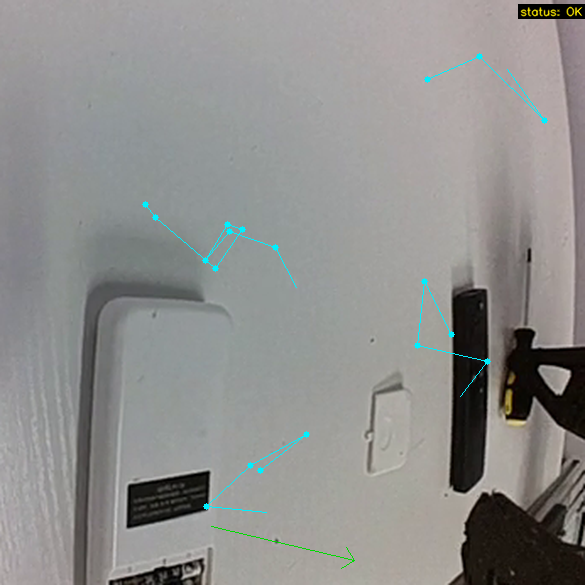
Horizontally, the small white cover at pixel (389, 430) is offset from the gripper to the right.
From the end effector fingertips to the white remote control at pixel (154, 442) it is 10.7 cm.
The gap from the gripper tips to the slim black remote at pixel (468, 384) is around 33.2 cm.
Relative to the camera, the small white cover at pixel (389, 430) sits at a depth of 31.9 cm.
